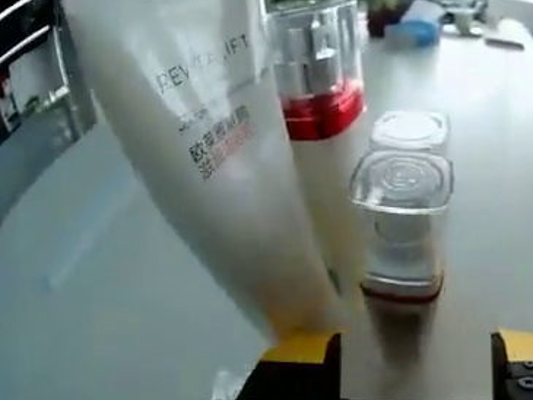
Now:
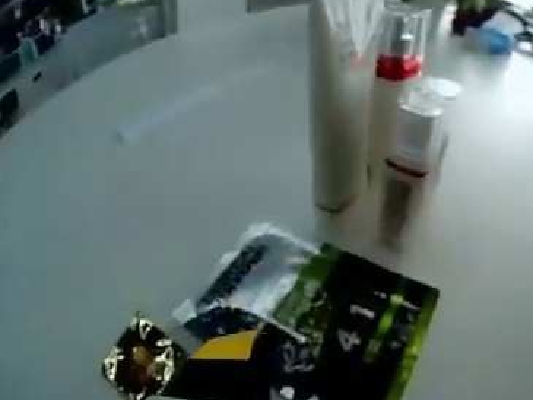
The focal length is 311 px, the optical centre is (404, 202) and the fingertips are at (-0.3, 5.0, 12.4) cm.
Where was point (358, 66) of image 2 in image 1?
[241, 146]
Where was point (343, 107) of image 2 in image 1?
[243, 237]
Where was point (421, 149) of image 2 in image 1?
[421, 267]
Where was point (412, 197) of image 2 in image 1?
[423, 323]
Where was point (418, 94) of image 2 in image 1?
[381, 165]
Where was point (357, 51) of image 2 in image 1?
[226, 120]
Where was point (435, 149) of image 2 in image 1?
[442, 255]
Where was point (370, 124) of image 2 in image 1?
[313, 227]
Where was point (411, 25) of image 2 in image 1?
[326, 29]
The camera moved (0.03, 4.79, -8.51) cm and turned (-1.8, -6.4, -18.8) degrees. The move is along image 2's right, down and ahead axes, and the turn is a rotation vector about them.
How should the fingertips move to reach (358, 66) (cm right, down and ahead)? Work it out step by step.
Same point in image 1: (241, 146)
Lens distortion: noticeable, but triangulation still works here
Corrected for the turn = (241, 146) rotated by (1.8, 6.4, 18.8) degrees = (308, 97)
Disparity in x = 308 - 358 = -50 px
Pixels from centre = 308 - 404 = -96 px
Depth = (focal length · move right - pixels from centre · move ahead) / disparity = (311 · 0.03 - (-96) · (-8.51)) / (-50) = (9.33 - 816.96) / (-50) = -807.63 / (-50) = 16.2 cm
Right of the camera ≈ -2.6 cm
Down from the camera ≈ -7.7 cm
Offset = (right, down, depth) - fingertips = (-2.6, -7.7, 16.2) - (-0.3, 5.0, 12.4) = (-2.3, -12.7, 3.8) cm
Between the fingers? no
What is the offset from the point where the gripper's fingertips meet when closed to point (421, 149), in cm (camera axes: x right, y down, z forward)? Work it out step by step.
Same point in image 1: (421, 267)
Lens distortion: small
Corrected for the turn = (421, 267) rotated by (1.8, 6.4, 18.8) degrees = (435, 265)
Disparity in y = 265 - 149 = 116 px
Pixels from centre = 265 - 202 = 63 px
Depth = (focal length · move down - pixels from centre · move ahead) / disparity = (311 · 4.79 - 63 · (-8.51)) / 116 = (1489.69 - (-536.13)) / 116 = 2025.82 / 116 = 17.5 cm
Right of the camera = (x - centre x) · depth / focal length = (421 - 404) · 17.5 / 311 = 1.0 cm
Down from the camera = (y - centre y) · depth / focal length = (149 - 202) · 17.5 / 311 = -3.0 cm
Offset = (right, down, depth) - fingertips = (1.0, -3.0, 17.5) - (-0.3, 5.0, 12.4) = (1.3, -8.0, 5.1) cm
Between the fingers? no
